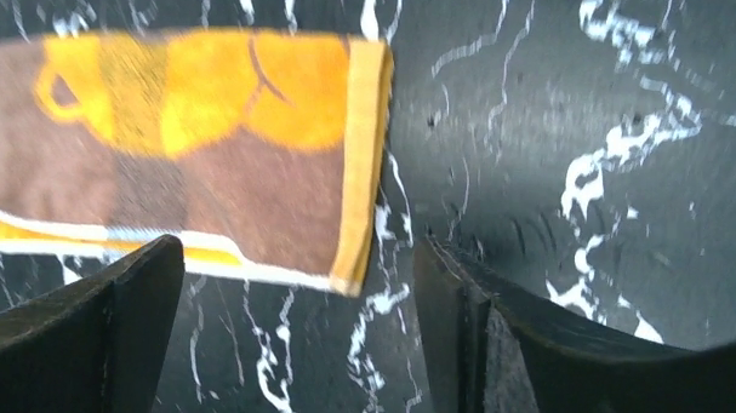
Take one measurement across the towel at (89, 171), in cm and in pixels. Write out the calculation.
Real size ≈ 13.2 cm
Edge pixels: (80, 255), (106, 32)
Size in pixels = √((106 − 80)² + (255 − 32)²) = 225 px
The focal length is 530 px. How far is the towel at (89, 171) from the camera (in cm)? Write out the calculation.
Depth = focal length × real size ÷ size in pixels = 530 × 13.2 ÷ 225 = 31.1 cm
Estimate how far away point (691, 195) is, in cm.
21.5
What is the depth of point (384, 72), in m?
0.24
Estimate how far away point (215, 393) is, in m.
0.29
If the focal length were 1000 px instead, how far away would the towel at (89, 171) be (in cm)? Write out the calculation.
Depth = focal length × real size ÷ size in pixels = 1000 × 13.2 ÷ 225 = 58.7 cm
